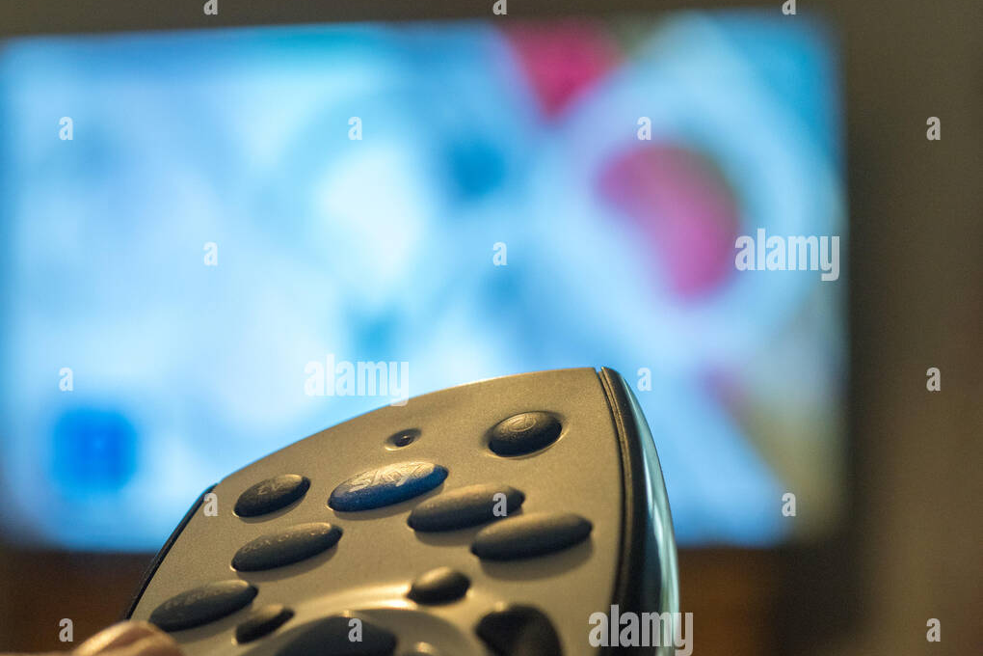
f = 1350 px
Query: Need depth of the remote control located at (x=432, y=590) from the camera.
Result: About 6.1in from the camera.
